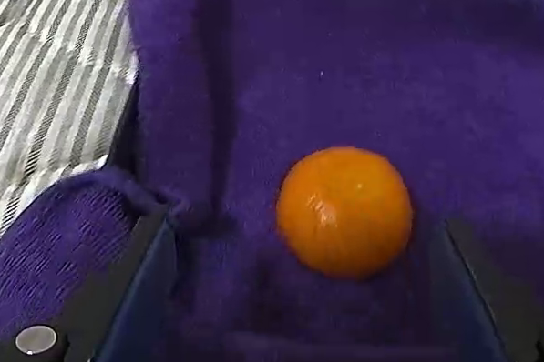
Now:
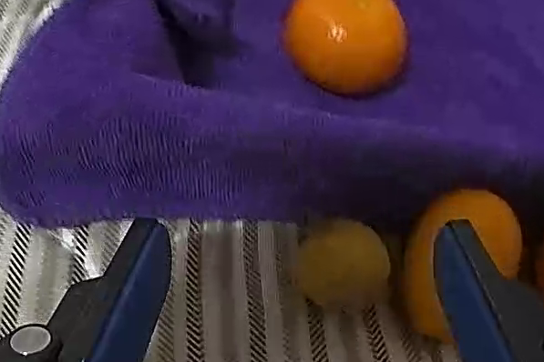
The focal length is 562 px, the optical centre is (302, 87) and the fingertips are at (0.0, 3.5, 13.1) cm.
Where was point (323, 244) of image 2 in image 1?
out of view
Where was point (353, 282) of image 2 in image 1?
out of view
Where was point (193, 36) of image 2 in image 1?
[174, 224]
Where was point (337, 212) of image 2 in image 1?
out of view
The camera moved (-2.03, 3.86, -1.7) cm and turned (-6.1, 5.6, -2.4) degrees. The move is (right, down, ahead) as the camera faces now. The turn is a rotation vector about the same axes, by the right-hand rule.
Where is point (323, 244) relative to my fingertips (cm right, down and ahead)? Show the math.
Match in image 1: out of view, so can't triangulate
Depth by eye ~ 13.6 cm
Right of the camera = (x - centre x) * depth / focal length = (323 - 302) * 13.6 / 562 = 0.5 cm
Down from the camera = (y - centre y) * depth / focal length = (244 - 87) * 13.6 / 562 = 3.8 cm
Offset = (right, down, depth) - fingertips = (0.5, 3.8, 13.6) - (0.0, 3.5, 13.1) = (0.5, 0.3, 0.5) cm
Between the fingers? yes
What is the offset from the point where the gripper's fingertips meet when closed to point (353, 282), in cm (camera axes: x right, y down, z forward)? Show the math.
Match in image 1: out of view, so can't triangulate
Depth by eye ~ 13.1 cm
Right of the camera ~ 1.2 cm
Down from the camera ~ 4.8 cm
Offset = (right, down, depth) - fingertips = (1.2, 4.8, 13.1) - (0.0, 3.5, 13.1) = (1.2, 1.3, 0.0) cm
Between the fingers? maybe
